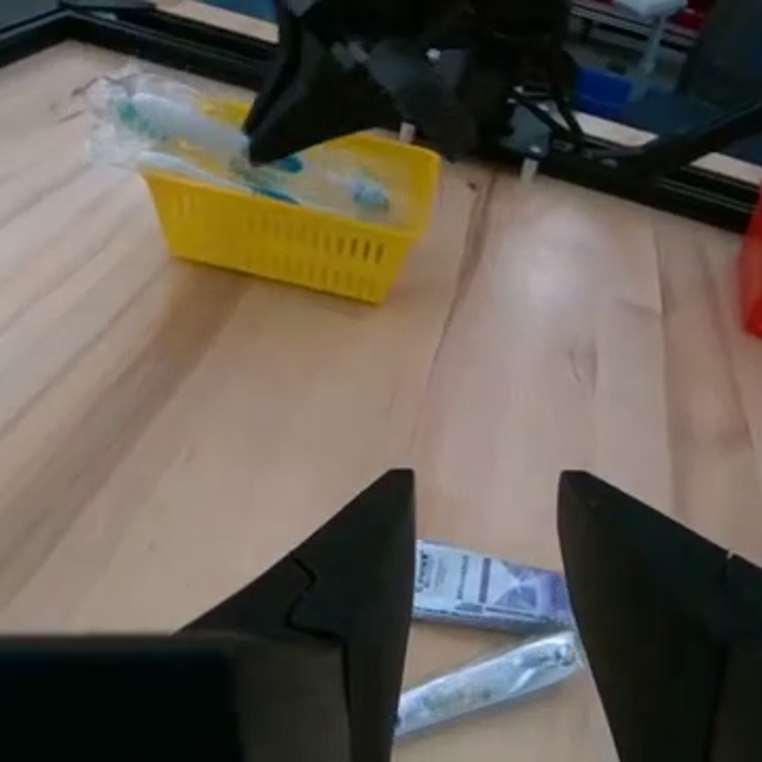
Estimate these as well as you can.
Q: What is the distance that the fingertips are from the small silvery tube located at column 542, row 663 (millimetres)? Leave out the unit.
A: 162
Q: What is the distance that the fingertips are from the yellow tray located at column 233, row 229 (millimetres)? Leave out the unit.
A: 300
